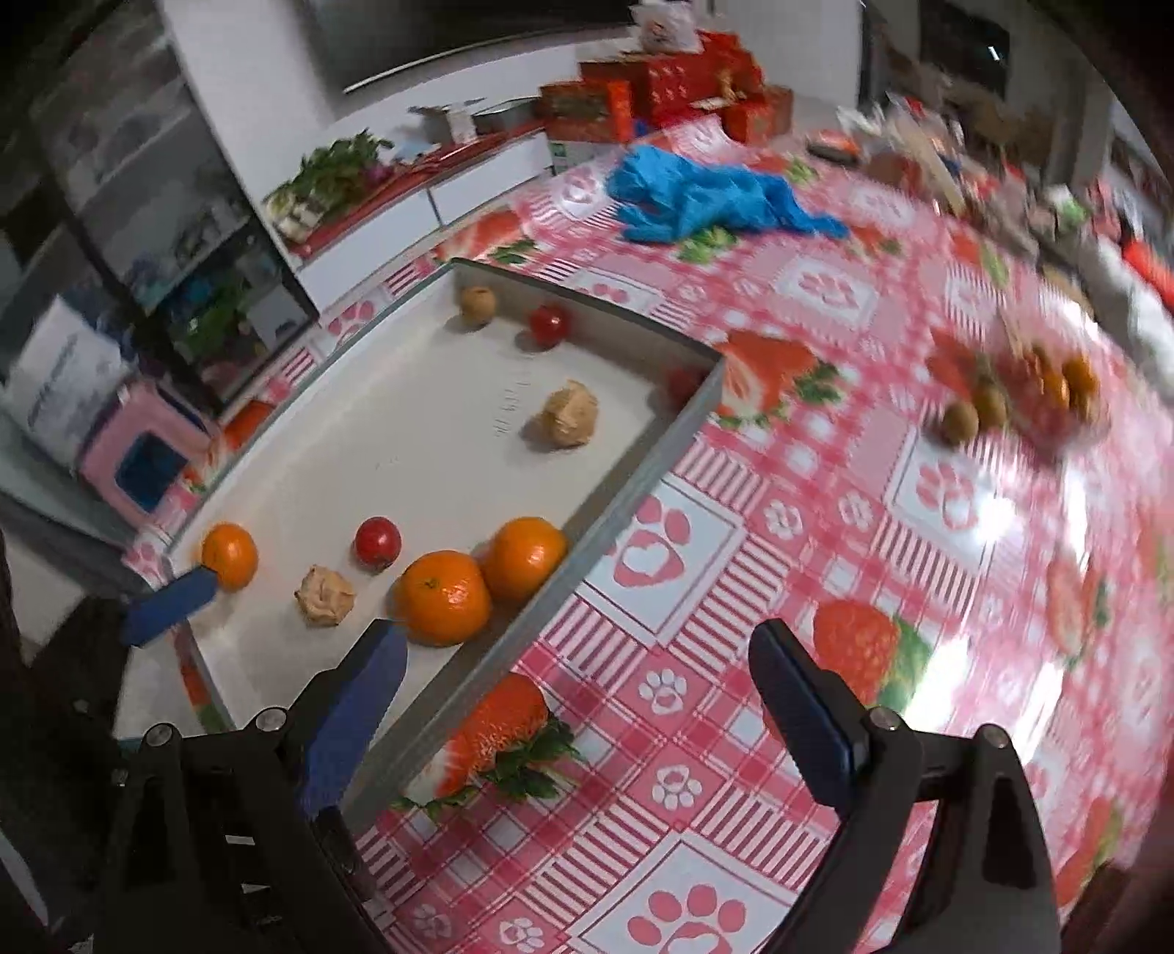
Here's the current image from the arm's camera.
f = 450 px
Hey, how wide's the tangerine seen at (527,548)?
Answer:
1.4 inches
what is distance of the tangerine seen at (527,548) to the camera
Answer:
6.7 inches
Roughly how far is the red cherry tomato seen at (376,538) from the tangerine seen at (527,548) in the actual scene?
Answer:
3.0 inches
